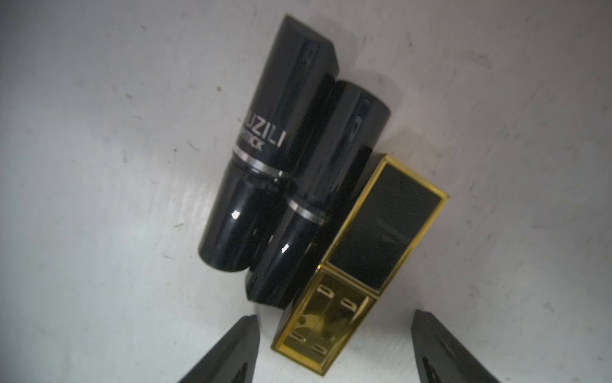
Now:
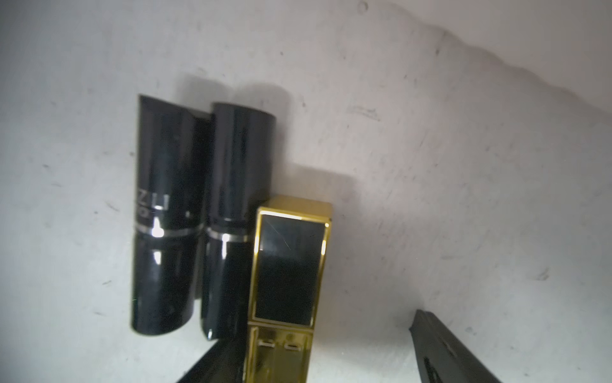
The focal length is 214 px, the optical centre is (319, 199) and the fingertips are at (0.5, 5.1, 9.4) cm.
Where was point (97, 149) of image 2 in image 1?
[183, 81]
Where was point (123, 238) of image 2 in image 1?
[201, 179]
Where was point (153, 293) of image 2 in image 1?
[229, 226]
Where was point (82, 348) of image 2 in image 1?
[148, 290]
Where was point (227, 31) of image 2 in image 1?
out of view
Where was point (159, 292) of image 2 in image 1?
[235, 227]
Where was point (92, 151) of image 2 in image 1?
[178, 84]
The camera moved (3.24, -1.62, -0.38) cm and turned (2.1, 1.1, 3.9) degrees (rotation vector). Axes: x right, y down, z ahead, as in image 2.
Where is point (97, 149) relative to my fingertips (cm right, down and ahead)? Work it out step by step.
Match in image 1: (183, 81)
Lens distortion: small
With the camera's turn undone = (183, 81) rotated by (-2.1, -1.1, -3.9) degrees = (172, 99)
Parallax in x = 172 - 97 = 75 px
Pixels from centre = 172 - 319 = -147 px
Depth = (focal length * move right - pixels from centre * move ahead) / parallax = (214 * 3.24 - (-147) * (-0.38)) / 75 = (693.36 - 55.86) / 75 = 637.5 / 75 = 8.5 cm
Right of the camera = (x - centre x) * depth / focal length = (97 - 319) * 8.5 / 214 = -8.8 cm
Down from the camera = (y - centre y) * depth / focal length = (149 - 199) * 8.5 / 214 = -2.0 cm
Offset = (right, down, depth) - fingertips = (-8.8, -2.0, 8.5) - (0.5, 5.1, 9.4) = (-9.3, -7.1, -0.9) cm
If I closed now, would that point be between the fingertips? no
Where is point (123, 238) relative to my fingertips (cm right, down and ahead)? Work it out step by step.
Match in image 1: (201, 179)
Lens distortion: small
With the camera's turn undone = (201, 179) rotated by (-2.1, -1.1, -3.9) degrees = (195, 195)
Parallax in x = 195 - 123 = 72 px
Pixels from centre = 195 - 319 = -124 px
Depth = (focal length * move right - pixels from centre * move ahead) / parallax = (214 * 3.24 - (-124) * (-0.38)) / 72 = (693.36 - 47.12) / 72 = 646.24 / 72 = 9.0 cm
Right of the camera: about -8.3 cm
Down from the camera: about 1.5 cm
Offset = (right, down, depth) - fingertips = (-8.3, 1.5, 9.0) - (0.5, 5.1, 9.4) = (-8.8, -3.6, -0.4) cm
If I closed now, would that point be between the fingertips? no
